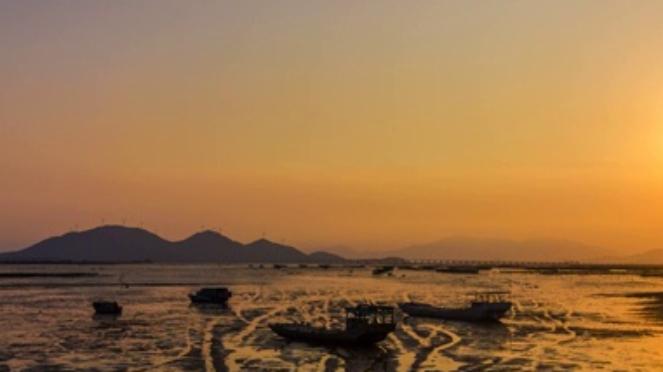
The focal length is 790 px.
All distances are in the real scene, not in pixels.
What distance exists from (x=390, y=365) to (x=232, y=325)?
81.0 ft

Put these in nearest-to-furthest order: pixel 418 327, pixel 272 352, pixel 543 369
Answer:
pixel 543 369
pixel 272 352
pixel 418 327

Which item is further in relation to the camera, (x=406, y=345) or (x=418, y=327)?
(x=418, y=327)

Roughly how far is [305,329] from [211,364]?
36.5 ft

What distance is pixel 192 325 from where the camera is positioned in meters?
64.8

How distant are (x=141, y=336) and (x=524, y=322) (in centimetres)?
3192

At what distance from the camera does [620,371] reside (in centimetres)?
3950

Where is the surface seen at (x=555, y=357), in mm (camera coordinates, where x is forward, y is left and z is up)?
(45021, -13014, -9952)

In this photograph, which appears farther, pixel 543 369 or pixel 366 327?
pixel 366 327

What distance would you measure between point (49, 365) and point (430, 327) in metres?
31.9

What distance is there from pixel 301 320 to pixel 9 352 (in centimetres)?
2658

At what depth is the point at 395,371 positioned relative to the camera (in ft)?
134

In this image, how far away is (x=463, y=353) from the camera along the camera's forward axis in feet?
155

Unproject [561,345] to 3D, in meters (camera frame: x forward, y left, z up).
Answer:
(50.77, -15.03, -10.44)

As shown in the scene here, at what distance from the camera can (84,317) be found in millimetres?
73045

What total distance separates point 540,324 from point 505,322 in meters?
3.20

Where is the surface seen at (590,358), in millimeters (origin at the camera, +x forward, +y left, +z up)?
(43934, -14714, -9848)

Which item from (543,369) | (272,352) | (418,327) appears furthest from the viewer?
(418,327)

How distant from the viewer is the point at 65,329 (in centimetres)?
6236

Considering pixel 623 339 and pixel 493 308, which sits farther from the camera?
pixel 493 308

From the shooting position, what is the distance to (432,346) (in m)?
51.5

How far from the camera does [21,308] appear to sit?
3260 inches

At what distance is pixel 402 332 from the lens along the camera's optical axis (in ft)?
198
